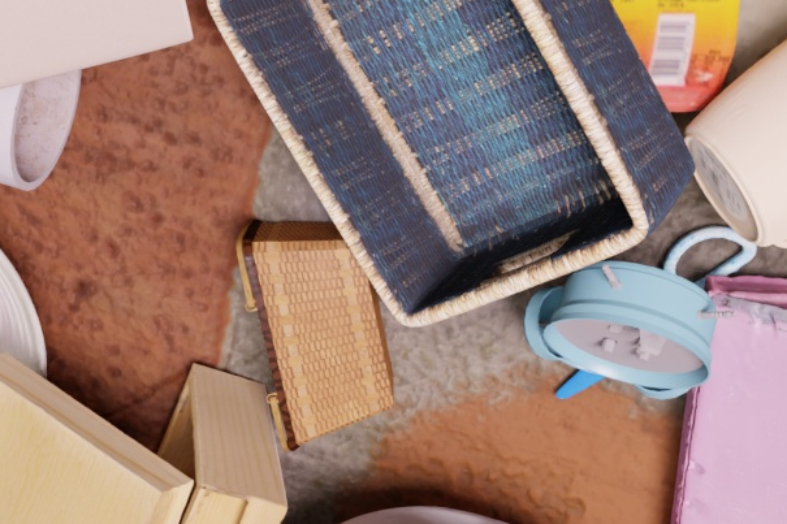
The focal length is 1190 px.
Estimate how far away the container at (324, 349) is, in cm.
61.2
